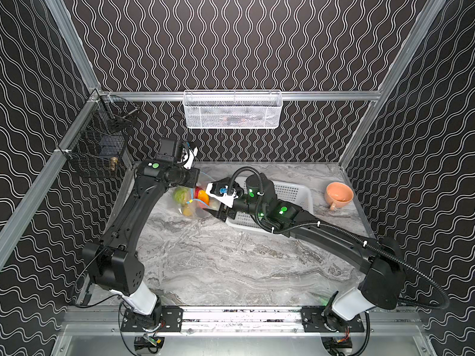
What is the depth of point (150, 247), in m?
0.924
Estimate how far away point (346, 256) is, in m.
0.550
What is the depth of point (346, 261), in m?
0.542
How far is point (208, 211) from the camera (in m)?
0.704
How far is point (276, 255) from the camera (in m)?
0.909
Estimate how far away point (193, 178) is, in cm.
71.4
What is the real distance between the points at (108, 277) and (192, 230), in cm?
52.4
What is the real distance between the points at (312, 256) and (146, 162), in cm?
73.2
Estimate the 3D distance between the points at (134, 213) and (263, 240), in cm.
61.1
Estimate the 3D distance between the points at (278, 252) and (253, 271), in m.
0.134
